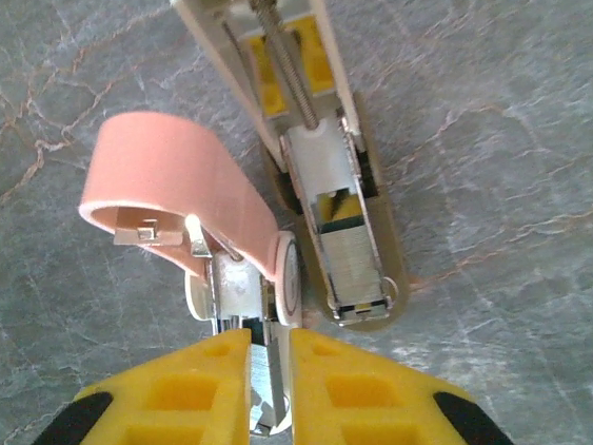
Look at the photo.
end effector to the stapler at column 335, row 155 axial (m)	0.03
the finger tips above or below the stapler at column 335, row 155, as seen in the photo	below
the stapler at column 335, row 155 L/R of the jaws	right
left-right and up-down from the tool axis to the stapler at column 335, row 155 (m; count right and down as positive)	0.02, -0.04
